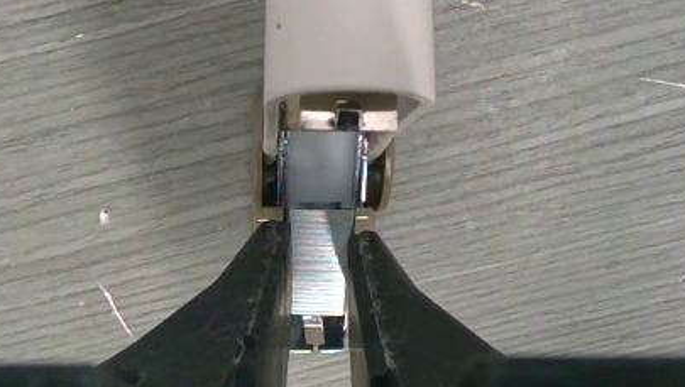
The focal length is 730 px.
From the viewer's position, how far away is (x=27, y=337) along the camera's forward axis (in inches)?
6.98

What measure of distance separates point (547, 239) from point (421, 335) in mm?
96

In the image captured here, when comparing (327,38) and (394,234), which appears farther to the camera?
(394,234)

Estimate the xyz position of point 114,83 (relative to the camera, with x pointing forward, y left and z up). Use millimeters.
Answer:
(154, 49, 23)

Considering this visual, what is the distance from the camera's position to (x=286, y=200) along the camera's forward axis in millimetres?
145

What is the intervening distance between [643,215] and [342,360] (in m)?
0.08

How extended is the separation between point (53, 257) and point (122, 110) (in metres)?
0.04

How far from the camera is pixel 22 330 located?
177 millimetres

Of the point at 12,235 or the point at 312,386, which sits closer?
the point at 12,235

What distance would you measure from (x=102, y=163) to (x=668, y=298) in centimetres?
14.2

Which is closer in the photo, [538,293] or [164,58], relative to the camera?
[164,58]

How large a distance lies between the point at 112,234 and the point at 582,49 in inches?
4.46

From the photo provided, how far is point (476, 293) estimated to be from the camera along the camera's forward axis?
0.18 metres

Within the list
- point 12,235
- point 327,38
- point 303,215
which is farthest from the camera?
point 12,235

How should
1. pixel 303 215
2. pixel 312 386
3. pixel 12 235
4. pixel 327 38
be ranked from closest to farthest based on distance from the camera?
pixel 327 38
pixel 303 215
pixel 12 235
pixel 312 386

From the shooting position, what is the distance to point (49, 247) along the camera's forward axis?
16.8 cm

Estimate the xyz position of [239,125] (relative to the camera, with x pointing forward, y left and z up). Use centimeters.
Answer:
(16.0, 2.3, 1.5)

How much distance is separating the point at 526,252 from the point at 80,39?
0.370 feet

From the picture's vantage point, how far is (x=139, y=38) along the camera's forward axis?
0.493ft

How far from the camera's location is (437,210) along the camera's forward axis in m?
0.17

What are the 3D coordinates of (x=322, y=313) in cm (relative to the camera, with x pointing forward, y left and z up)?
(15.6, 0.4, -2.5)

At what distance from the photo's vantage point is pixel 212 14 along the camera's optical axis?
149 mm

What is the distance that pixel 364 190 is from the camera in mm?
145
